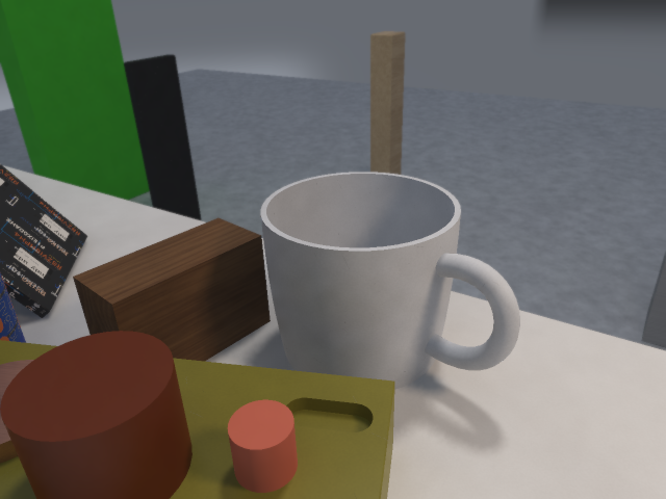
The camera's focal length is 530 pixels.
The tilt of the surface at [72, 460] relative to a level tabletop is 90°.
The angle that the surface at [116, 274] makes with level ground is 0°.
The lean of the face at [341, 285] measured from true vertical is 1°.
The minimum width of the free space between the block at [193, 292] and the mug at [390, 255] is 0.008 metres.
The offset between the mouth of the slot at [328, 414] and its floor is 0.006 metres.
